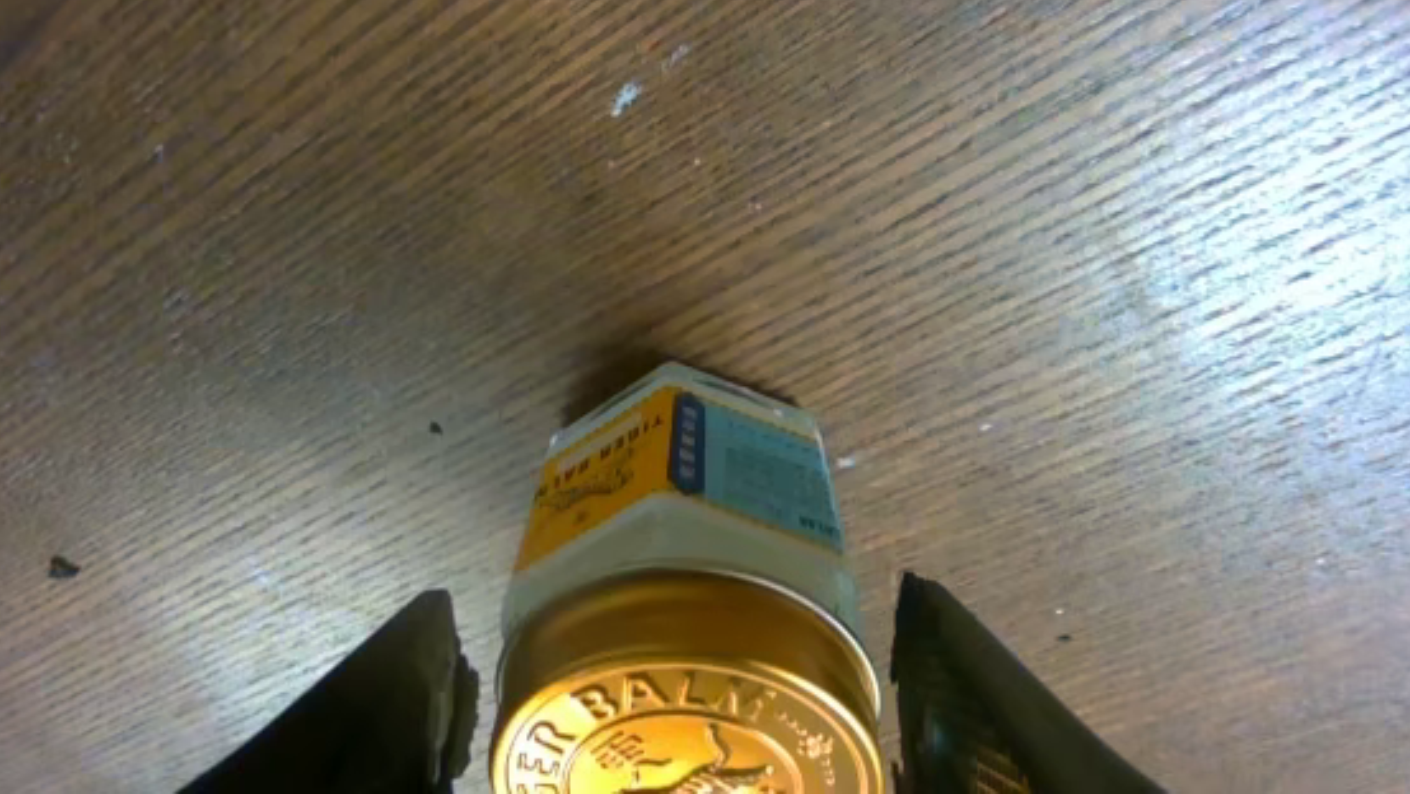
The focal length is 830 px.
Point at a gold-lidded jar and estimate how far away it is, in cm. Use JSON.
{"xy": [688, 683], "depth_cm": 7.2}
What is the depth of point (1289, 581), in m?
0.127
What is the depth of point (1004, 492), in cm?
12.3
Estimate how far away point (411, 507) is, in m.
0.132
